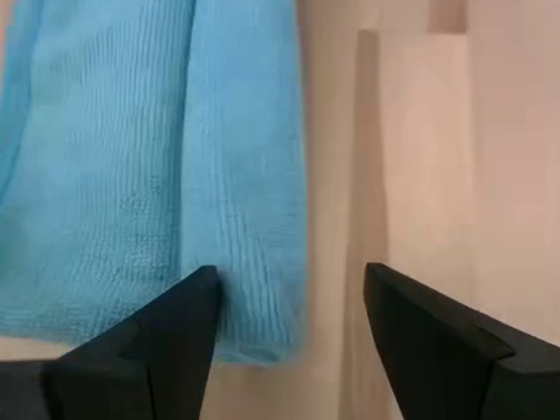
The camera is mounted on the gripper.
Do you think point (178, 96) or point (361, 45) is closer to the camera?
Point (178, 96).
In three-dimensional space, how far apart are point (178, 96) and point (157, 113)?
About 9 mm.
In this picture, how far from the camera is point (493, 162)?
About 152 mm.
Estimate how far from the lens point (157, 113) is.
About 136 mm.
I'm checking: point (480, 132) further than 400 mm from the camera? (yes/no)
No.
